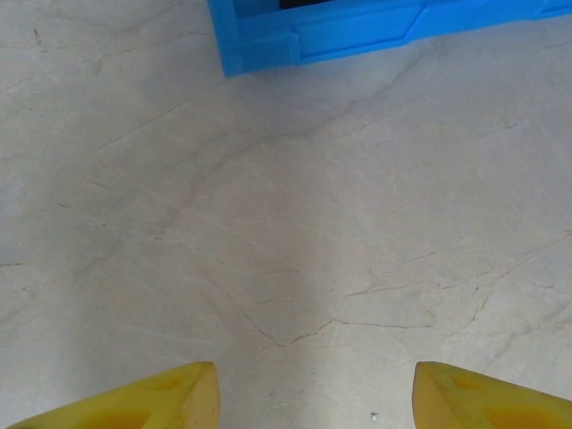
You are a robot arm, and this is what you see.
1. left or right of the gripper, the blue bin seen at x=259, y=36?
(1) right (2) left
(2) left
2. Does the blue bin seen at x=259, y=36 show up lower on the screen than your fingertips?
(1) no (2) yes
(1) no
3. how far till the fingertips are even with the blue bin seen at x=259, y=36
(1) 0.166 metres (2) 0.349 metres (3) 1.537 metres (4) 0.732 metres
(1) 0.166 metres
